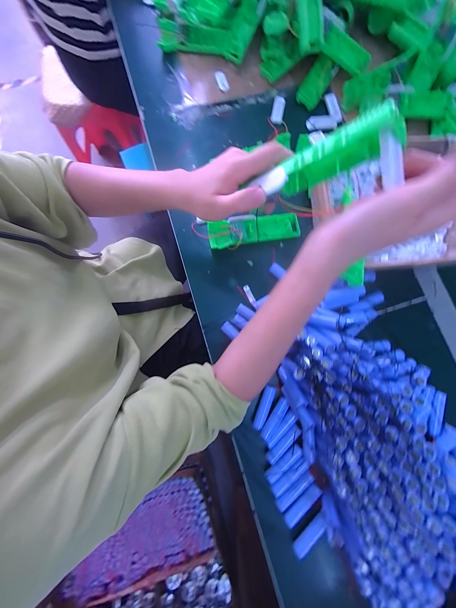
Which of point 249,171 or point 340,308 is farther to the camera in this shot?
point 340,308

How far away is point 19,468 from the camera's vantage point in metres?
0.131

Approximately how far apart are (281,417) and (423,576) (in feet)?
0.762

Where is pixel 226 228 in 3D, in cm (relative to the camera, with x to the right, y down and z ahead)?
(-0.2, -13.0, 37.0)

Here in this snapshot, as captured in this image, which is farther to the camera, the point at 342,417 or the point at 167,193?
the point at 342,417

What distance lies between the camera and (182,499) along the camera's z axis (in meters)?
0.640

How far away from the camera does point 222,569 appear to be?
0.730 metres

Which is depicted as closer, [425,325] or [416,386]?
[416,386]

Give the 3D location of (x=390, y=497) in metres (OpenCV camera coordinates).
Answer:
(0.207, 0.247, 0.273)

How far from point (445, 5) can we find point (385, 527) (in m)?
0.897

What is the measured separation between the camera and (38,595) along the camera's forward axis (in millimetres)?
127

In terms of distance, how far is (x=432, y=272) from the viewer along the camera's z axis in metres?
0.378

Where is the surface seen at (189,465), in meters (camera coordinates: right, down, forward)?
(-0.129, 0.536, 0.710)

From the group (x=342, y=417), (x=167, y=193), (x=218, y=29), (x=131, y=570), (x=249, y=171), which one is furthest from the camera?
(x=131, y=570)

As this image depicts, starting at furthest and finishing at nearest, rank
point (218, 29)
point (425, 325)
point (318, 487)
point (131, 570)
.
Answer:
point (131, 570) → point (218, 29) → point (425, 325) → point (318, 487)

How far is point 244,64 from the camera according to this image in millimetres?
459

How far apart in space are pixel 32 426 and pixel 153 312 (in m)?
0.309

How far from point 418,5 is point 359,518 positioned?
3.028 feet

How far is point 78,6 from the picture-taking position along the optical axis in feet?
1.870

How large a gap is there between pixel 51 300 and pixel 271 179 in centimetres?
27.7

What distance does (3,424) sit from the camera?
0.141 metres

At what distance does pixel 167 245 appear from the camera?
580 millimetres

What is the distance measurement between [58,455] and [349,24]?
33.00 inches
